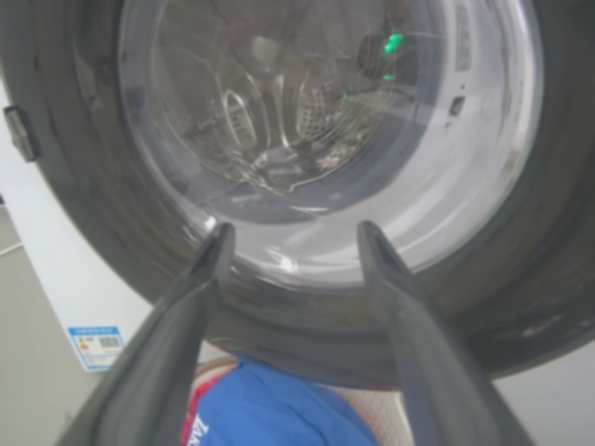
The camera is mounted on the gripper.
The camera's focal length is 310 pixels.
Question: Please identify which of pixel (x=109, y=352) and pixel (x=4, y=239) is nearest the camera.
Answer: Pixel (x=109, y=352)

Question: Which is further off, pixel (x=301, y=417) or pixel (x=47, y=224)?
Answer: Pixel (x=301, y=417)

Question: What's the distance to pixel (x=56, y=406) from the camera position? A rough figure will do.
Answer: About 50 centimetres

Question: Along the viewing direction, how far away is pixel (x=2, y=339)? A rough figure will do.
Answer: About 58 centimetres

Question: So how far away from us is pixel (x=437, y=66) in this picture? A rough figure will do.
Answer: About 33 centimetres

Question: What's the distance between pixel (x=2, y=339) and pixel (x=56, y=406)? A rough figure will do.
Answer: About 20 centimetres

